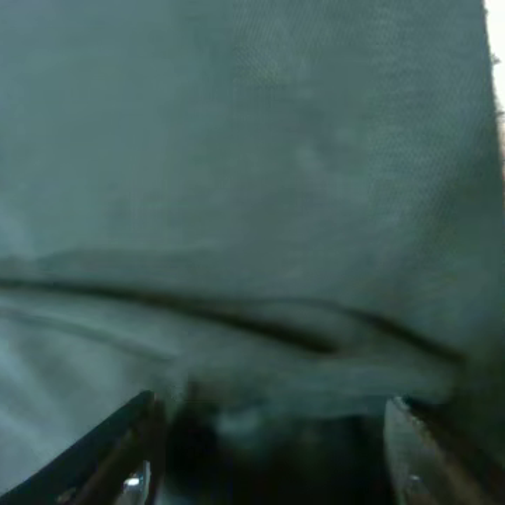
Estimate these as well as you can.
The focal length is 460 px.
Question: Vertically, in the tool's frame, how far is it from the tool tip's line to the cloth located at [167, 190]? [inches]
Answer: 1.5 in up

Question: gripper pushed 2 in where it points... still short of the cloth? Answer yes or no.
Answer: no

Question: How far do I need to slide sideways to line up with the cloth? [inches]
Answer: 1.0 in left

